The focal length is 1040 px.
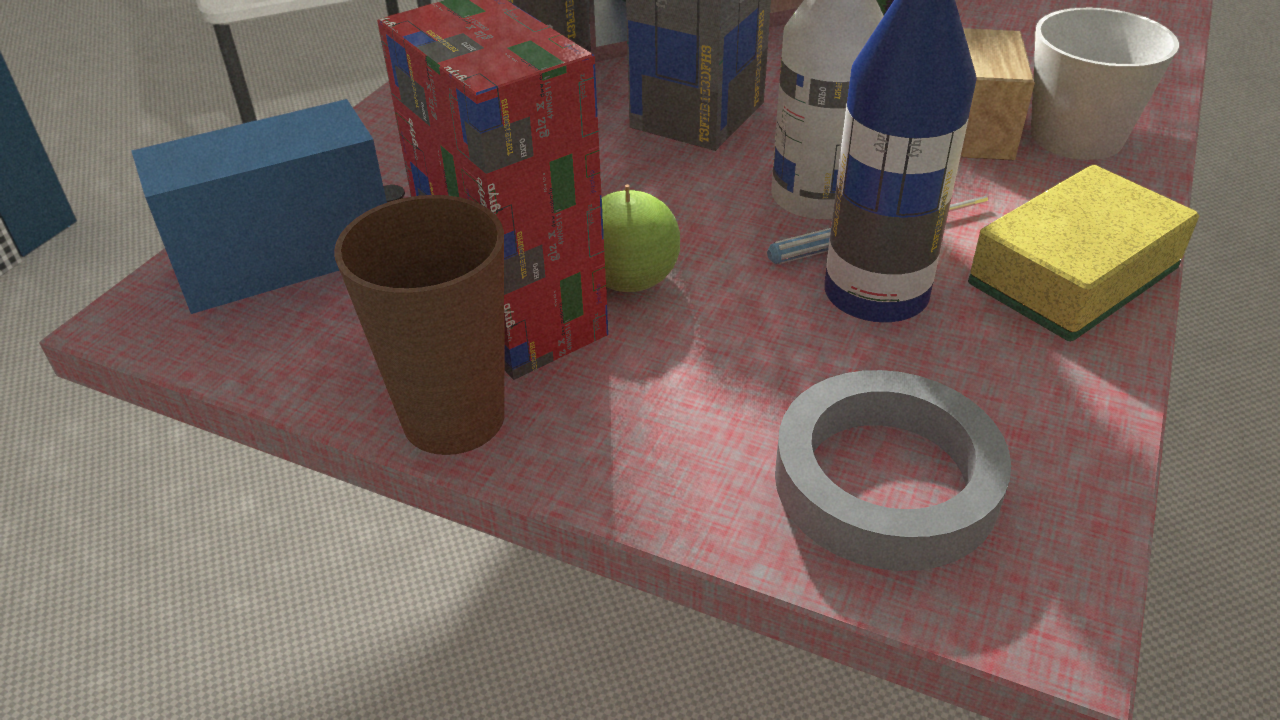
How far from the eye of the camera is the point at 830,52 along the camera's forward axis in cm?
60.0

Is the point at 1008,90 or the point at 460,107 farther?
the point at 1008,90

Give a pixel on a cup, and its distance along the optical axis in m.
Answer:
[1090, 91], 0.682 m

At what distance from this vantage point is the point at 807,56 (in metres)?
0.608

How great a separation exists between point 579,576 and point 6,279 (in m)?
1.377

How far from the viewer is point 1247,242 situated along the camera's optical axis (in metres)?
2.081

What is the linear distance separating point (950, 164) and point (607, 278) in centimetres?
19.6

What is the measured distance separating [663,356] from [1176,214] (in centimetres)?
30.9

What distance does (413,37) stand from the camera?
0.494 metres

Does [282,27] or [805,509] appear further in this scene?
[282,27]

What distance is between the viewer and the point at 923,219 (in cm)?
55.1

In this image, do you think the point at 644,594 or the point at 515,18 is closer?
the point at 515,18

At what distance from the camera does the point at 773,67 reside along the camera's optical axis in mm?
835

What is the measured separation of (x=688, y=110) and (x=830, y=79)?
144 millimetres

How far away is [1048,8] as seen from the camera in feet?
2.986

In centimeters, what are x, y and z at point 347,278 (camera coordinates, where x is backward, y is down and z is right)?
(-45.1, -3.5, -12.7)

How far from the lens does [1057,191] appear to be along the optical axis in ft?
2.042

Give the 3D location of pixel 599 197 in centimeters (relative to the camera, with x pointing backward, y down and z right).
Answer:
(-52.9, -8.2, -2.1)
